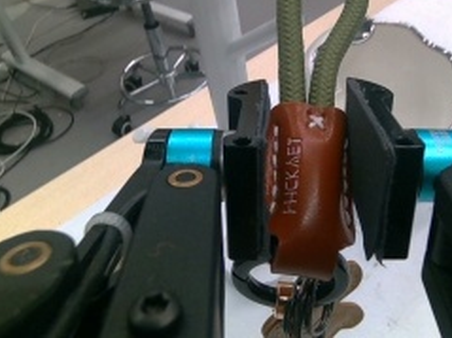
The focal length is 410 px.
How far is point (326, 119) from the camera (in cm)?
10.2
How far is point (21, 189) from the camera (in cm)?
120.6
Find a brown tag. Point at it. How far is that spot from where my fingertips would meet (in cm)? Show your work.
Where the fingertips would meet: at (305, 138), depth ≈ 11.4 cm
Brown tag: at (307, 199), depth ≈ 9.4 cm
Ahead = object depth - fingertip depth = 9.4 - 11.4 = -2.0 cm
Right of the fingertips ≈ -0.1 cm
Down from the fingertips ≈ 1.3 cm
Straight-line distance = √(ahead² + right² + down²) = √((-2.0)² + (-0.1)² + 1.3²) = 2.4 cm
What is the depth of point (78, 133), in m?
1.364
